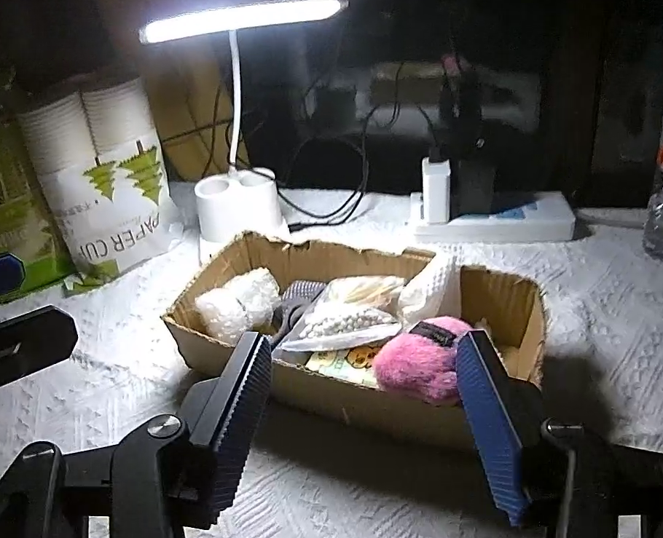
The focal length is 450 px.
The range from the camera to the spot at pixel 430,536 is 23.5 cm.
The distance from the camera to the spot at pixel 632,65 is 42.4 cm.
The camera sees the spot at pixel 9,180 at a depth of 38.9 cm.
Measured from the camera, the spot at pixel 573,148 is 51.0 cm away.
